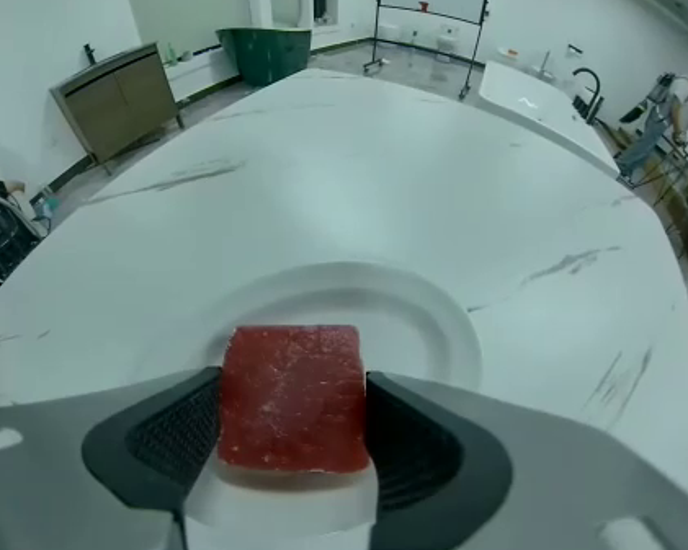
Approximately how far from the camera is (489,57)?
3122 mm

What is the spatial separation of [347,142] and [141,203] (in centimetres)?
22.1

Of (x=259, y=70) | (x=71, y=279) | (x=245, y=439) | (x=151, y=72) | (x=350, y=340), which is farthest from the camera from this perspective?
(x=259, y=70)

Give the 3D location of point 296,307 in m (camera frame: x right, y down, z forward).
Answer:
(-0.028, 0.020, 0.143)

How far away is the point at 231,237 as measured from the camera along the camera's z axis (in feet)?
0.56

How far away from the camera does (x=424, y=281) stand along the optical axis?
155 millimetres

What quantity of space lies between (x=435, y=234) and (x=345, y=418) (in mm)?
152

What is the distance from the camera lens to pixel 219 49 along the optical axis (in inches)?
75.59

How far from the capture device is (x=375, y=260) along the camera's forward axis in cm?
17.4

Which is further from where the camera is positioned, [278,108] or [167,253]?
[278,108]

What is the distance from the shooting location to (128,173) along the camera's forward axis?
0.637ft

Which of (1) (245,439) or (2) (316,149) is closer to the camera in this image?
(1) (245,439)

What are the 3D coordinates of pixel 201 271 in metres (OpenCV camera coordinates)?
(-0.098, -0.001, 0.152)

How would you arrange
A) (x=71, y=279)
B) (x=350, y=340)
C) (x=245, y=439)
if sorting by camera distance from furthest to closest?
(x=71, y=279) > (x=350, y=340) > (x=245, y=439)

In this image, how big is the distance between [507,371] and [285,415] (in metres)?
0.14

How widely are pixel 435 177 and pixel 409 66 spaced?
13.897 ft

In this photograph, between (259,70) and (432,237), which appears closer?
(432,237)

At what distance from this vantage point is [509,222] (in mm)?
211

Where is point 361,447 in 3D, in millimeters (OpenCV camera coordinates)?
(9, 67, 88)

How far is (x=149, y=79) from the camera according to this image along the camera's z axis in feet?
3.78

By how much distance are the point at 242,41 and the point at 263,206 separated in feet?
10.32

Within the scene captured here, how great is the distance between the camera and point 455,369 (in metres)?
0.13

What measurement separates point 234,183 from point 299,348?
0.17m
